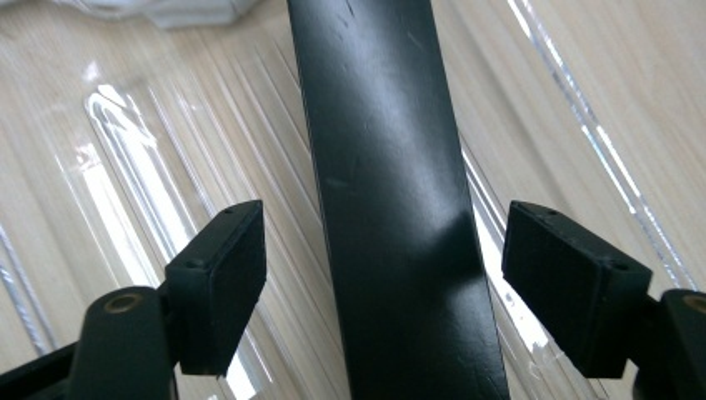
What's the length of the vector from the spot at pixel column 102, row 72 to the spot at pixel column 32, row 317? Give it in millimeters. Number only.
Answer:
115
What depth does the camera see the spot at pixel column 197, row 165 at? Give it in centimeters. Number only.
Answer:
17.0
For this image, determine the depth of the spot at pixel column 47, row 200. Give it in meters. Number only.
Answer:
0.163
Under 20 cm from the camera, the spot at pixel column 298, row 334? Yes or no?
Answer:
Yes
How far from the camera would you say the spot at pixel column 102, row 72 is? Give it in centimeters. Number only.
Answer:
17.2
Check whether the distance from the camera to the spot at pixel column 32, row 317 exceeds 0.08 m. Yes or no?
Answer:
Yes
